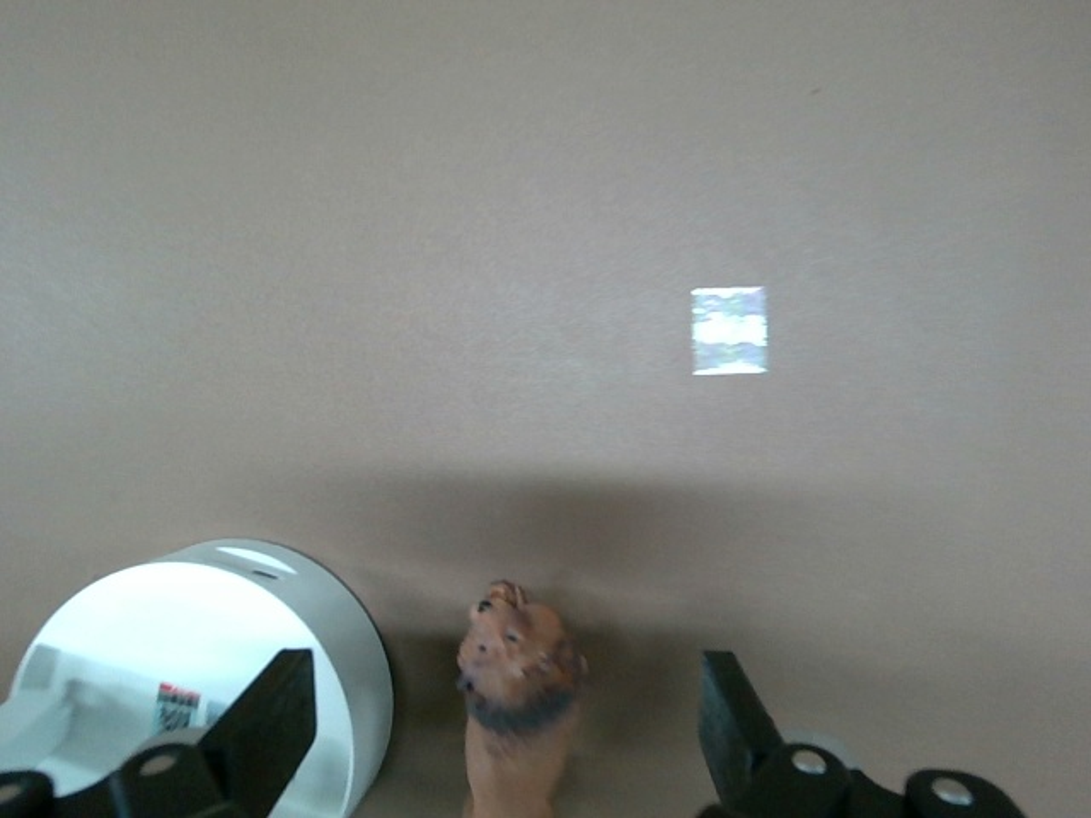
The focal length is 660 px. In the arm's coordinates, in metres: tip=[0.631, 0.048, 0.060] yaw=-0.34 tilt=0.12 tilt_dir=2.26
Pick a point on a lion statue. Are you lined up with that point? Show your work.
Lion statue: at (515, 699)
Where the gripper would land: (511, 661)
Error right in the image ≈ 0.001 m
Error up in the image ≈ -0.009 m
Image right, in the arm's axes = (cos(yaw), sin(yaw)) = (cos(-0.34), sin(-0.34)) = (0.943, -0.333)
Image up, in the arm's axes = (-sin(yaw), cos(yaw)) = (0.333, 0.943)
Move = error right × image right + error up × image up = 0.001 × (0.943, -0.333) + (-0.009) × (0.333, 0.943) = (-0.002, -0.009) m
New position = tip + move = (0.631, 0.048) + (-0.002, -0.009) = (0.629, 0.039) m
Length of the move = √((-0.002)² + (-0.009)²) = 0.009 m
Lined up (within 0.02 m)? 0.009 < 0.02, so yes
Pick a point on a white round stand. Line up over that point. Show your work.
White round stand: at (222, 663)
Where the gripper would land: (511, 661)
Error right in the image ≈ -0.099 m
Error up in the image ≈ -0.017 m
Image right, in the arm's axes = (cos(yaw), sin(yaw)) = (cos(-0.34), sin(-0.34)) = (0.943, -0.333)
Image up, in the arm's axes = (-sin(yaw), cos(yaw)) = (0.333, 0.943)
Move = error right × image right + error up × image up = -0.099 × (0.943, -0.333) + (-0.017) × (0.333, 0.943) = (-0.099, 0.017) m
New position = tip + move = (0.631, 0.048) + (-0.099, 0.017) = (0.532, 0.065) m
Length of the move = √((-0.099)² + 0.017²) = 0.100 m
Lined up before moving (within 0.02 m)? 0.100 ≥ 0.02, so no
